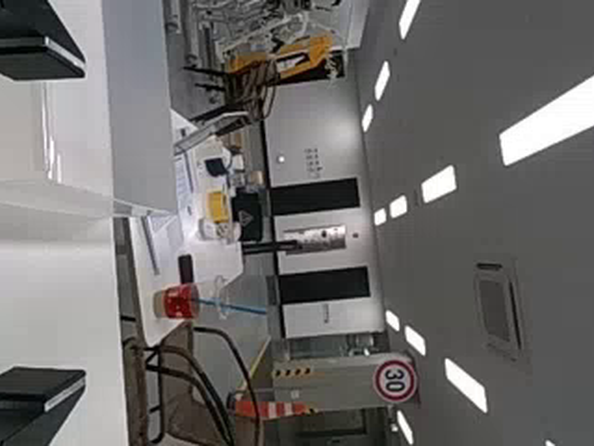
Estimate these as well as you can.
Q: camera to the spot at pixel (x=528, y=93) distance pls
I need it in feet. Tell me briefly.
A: The depth is 9.7 feet.
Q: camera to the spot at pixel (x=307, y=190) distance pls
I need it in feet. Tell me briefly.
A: The depth is 26.5 feet.
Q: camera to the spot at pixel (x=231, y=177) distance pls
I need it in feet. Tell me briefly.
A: The depth is 6.0 feet.
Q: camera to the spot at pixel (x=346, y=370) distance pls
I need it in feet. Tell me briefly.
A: The depth is 15.7 feet.
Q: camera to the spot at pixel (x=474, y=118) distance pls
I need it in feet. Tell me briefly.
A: The depth is 12.4 feet.
